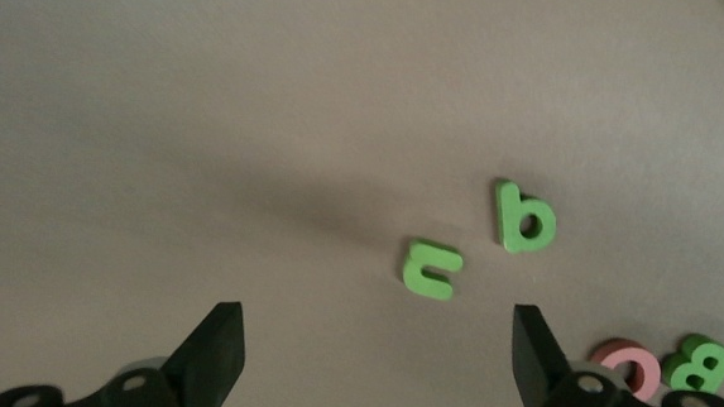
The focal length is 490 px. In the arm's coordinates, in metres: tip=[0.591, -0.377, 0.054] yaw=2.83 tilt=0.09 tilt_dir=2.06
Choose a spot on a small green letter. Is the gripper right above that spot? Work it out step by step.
Small green letter: pixel (518, 207)
Where the gripper would land: (377, 267)
Error right in the image ≈ 0.062 m
Error up in the image ≈ 0.028 m
Image right, in the arm's axes = (cos(yaw), sin(yaw)) = (cos(2.83), sin(2.83)) = (-0.952, 0.307)
Image up, in the arm's axes = (-sin(yaw), cos(yaw)) = (-0.307, -0.952)
Move = error right * image right + error up * image up = 0.062 * (-0.952, 0.307) + 0.028 * (-0.307, -0.952) = (-0.068, -0.008) m
Target = tip + move = (0.591, -0.377) + (-0.068, -0.008) = (0.523, -0.385) m
Distance to move = sqrt((-0.068)^2 + (-0.008)^2) = 0.068 m
Lined up (within 0.02 m)? 0.068 >= 0.02, so no
